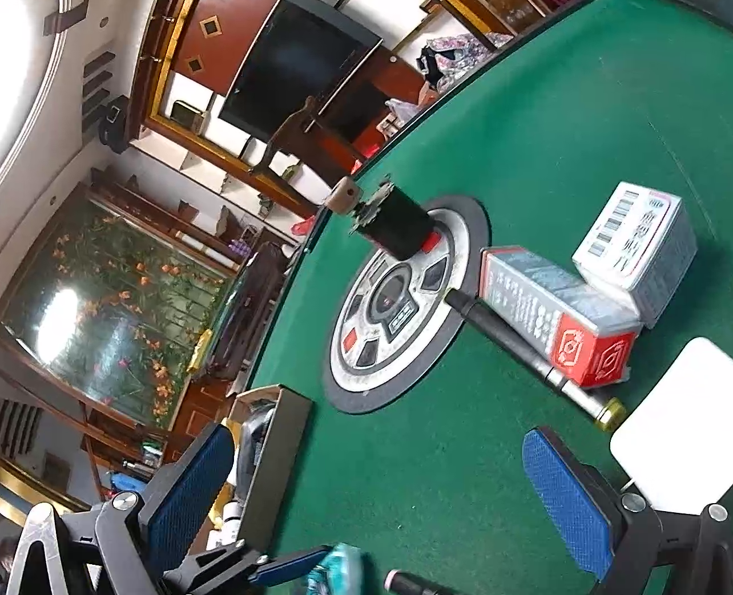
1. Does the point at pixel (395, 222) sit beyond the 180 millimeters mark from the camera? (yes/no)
Yes
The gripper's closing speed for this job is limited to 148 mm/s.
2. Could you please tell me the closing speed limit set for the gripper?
148 mm/s
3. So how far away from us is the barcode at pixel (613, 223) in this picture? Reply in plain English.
That's 113 millimeters.
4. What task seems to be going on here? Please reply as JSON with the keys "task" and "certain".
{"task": "possibly picking up or sorting small items on a table with a gripper", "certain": false}
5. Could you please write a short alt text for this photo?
A gripper's two blue-padded fingers reach over a green tabletop scattered with small objects in a furnished room.
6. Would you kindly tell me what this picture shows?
It shows a tilted view of a green surface holding small boxes, a round grey mat, a dark cylindrical object, a pen-like stick and a white rounded square item, with wooden furniture and a television behind.
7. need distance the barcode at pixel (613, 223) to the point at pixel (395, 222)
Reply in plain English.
They're about 210 millimeters apart.
